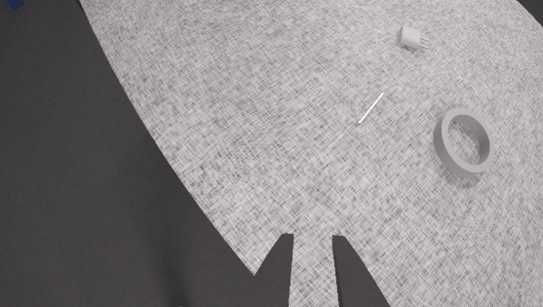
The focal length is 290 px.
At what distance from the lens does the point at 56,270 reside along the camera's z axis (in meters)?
0.916

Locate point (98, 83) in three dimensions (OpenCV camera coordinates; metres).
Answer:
(-0.856, -0.351, 1.211)

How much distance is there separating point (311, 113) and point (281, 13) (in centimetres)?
19.1

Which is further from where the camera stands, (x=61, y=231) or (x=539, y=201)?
(x=61, y=231)

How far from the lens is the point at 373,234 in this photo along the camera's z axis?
30.8 centimetres

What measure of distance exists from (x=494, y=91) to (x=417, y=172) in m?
0.243

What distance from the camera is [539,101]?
0.375m

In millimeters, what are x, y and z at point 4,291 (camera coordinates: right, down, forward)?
(-1370, 641, 864)

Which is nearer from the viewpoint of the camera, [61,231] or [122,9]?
[122,9]

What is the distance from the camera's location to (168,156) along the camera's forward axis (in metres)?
0.345

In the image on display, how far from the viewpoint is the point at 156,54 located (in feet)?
1.320

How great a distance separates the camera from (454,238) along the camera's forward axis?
301 mm

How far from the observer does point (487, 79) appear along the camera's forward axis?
38.6 cm

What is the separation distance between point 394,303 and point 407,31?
0.397 m

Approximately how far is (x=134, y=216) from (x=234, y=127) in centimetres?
84.6

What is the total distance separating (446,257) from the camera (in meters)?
0.293
